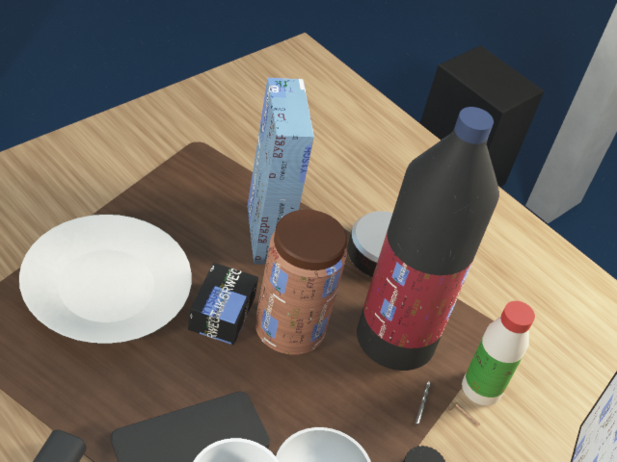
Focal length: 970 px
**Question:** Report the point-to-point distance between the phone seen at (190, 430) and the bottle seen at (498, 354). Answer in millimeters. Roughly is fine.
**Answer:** ~307 mm

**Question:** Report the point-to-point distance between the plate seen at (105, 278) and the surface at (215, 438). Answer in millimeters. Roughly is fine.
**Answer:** ~228 mm

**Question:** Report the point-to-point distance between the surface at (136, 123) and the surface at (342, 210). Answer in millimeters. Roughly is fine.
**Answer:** ~286 mm

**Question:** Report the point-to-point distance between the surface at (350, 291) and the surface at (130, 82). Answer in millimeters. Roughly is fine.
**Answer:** ~1740 mm

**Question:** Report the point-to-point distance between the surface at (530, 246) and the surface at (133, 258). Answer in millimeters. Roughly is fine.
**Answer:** ~478 mm

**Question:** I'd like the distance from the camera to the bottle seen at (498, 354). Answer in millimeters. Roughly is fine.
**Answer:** ~943 mm

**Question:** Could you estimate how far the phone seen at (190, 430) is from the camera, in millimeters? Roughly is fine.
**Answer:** ~920 mm

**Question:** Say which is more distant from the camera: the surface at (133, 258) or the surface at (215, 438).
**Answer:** the surface at (133, 258)

